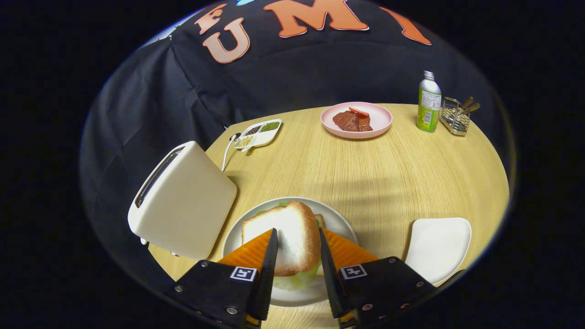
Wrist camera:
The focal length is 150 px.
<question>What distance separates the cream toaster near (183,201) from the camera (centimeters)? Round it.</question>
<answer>18 centimeters or so.</answer>
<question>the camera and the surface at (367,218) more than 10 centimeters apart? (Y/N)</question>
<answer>Y</answer>
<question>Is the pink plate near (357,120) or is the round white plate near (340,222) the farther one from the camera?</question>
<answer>Looks like the pink plate.</answer>
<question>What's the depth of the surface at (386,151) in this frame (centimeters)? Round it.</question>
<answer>Close to 29 centimeters.</answer>
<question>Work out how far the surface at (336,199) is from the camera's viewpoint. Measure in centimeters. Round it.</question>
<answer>The depth is 25 centimeters.</answer>
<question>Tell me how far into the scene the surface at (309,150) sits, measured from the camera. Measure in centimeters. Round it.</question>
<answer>Its depth is about 37 centimeters.</answer>
